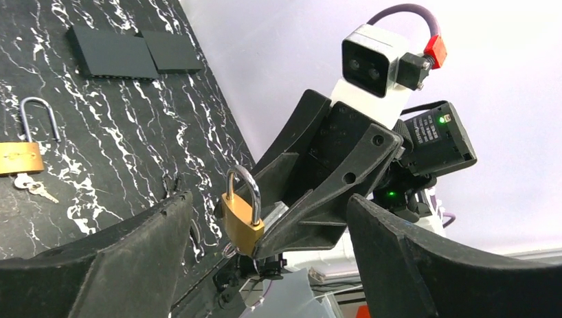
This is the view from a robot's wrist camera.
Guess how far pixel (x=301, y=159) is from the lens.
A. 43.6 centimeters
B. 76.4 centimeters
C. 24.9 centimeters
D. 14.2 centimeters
C. 24.9 centimeters
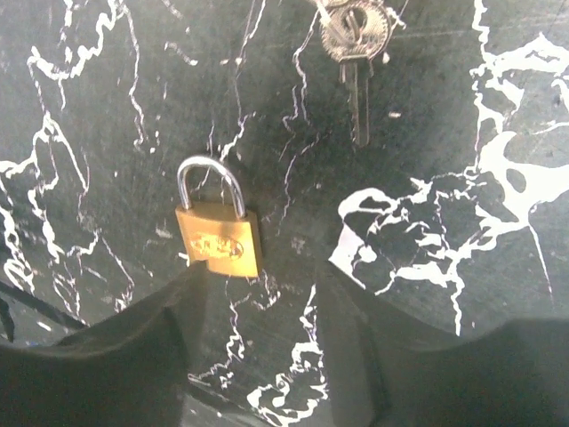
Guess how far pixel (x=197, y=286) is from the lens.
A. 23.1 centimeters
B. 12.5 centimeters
B. 12.5 centimeters
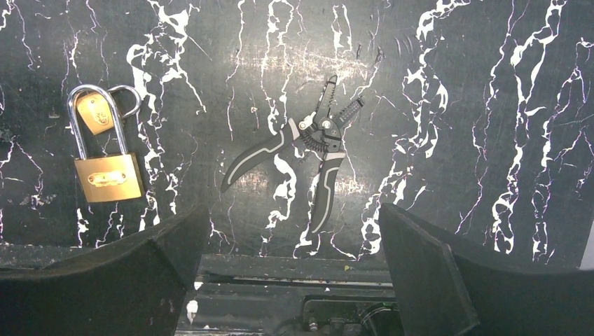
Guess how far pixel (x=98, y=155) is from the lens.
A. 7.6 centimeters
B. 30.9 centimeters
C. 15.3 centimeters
B. 30.9 centimeters
